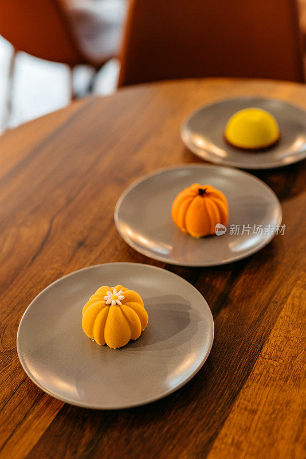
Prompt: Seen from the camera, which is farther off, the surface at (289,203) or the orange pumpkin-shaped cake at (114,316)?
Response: the surface at (289,203)

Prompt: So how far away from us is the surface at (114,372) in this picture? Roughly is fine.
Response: 760 mm

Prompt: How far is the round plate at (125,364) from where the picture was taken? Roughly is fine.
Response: 766 mm

